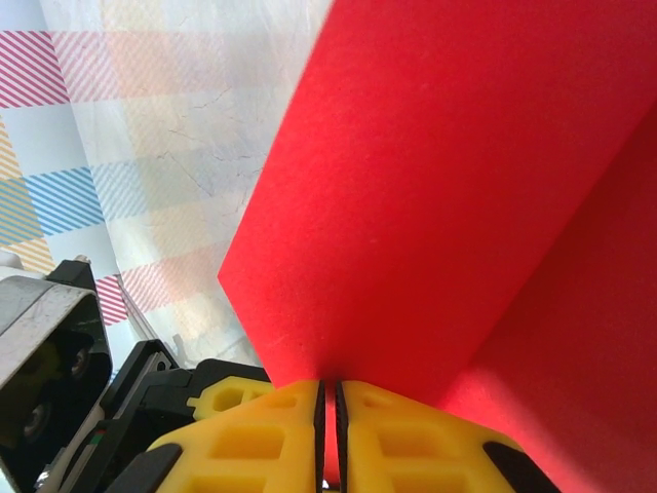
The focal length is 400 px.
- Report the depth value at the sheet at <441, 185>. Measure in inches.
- 2.7 in.
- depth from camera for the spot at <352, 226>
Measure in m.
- Roughly 0.078 m.
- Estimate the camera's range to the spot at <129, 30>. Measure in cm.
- About 23.2 cm.
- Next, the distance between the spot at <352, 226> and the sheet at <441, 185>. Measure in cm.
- Looks like 1.8 cm.
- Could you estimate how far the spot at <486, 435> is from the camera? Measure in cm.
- It's roughly 6.4 cm from the lens.
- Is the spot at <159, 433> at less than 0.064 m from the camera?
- No
